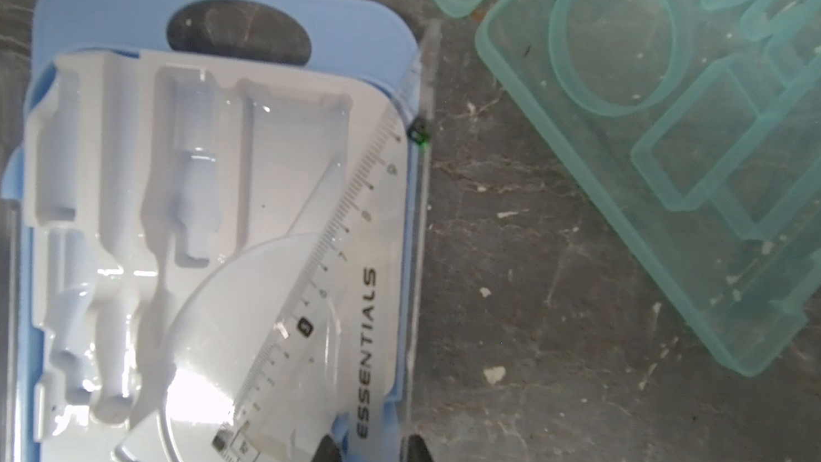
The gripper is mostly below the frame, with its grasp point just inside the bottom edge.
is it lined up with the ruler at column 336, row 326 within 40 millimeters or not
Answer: yes
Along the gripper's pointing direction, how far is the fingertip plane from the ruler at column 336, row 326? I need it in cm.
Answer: Around 2 centimeters to go.
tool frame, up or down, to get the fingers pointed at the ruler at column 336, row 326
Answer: Move up.
